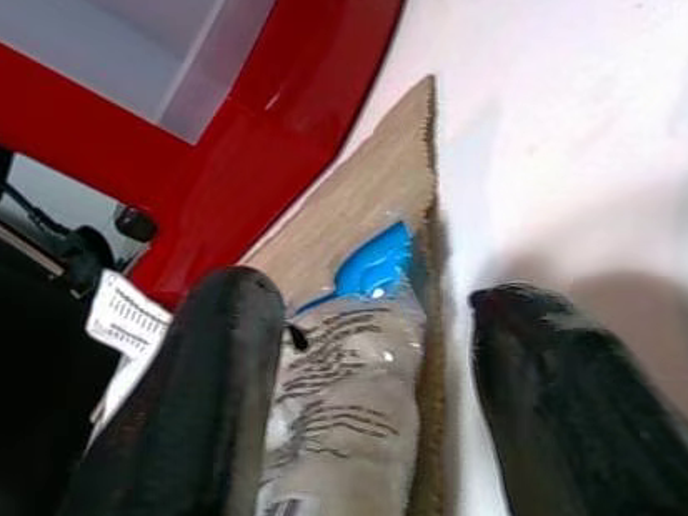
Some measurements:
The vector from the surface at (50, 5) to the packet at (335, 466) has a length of 8.5 inches.
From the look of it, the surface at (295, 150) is 11.2 inches from the camera.
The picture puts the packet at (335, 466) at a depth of 4.3 inches.
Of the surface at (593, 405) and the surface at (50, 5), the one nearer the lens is the surface at (593, 405).
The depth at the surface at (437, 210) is 7.1 inches.
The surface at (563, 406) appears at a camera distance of 2.8 inches.
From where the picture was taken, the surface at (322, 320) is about 6.4 inches away.
